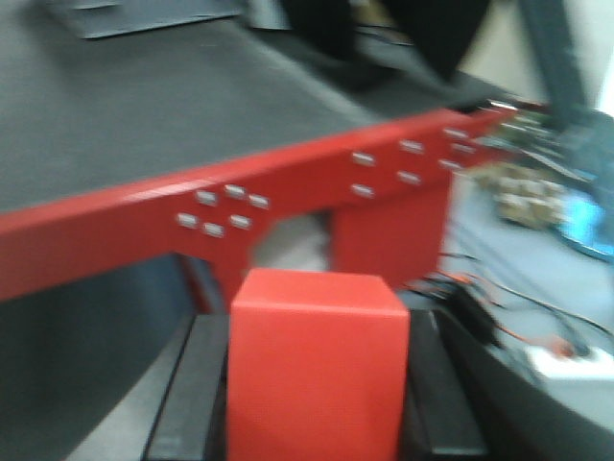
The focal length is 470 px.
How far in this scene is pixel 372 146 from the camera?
701 mm

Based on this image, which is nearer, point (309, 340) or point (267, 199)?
point (309, 340)

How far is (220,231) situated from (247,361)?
565 mm

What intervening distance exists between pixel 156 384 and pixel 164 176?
55.0cm

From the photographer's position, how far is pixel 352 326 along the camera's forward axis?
9.0 centimetres

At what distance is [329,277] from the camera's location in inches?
4.21

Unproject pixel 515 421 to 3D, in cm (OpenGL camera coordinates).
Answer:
(3.2, -3.2, -7.4)

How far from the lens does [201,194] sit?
1.984ft

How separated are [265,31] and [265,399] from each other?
1301 mm

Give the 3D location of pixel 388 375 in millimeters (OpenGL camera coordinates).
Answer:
(16, -32, -95)

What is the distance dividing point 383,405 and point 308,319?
0.03 meters

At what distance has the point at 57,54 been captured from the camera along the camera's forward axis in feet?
4.60

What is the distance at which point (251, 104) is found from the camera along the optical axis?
2.661ft

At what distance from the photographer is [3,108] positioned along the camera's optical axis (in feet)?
3.51

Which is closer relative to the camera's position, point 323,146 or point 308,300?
point 308,300

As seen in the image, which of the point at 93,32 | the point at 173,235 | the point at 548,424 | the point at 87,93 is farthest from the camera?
the point at 93,32

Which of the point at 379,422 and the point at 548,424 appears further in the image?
the point at 379,422

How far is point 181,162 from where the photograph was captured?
2.219 feet

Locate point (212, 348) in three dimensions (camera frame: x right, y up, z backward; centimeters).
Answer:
(-1.9, -2.7, -9.7)

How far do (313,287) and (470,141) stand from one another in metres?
0.75

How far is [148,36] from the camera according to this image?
1528 mm

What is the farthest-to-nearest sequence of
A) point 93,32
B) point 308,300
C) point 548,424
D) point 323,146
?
point 93,32 > point 323,146 > point 308,300 > point 548,424
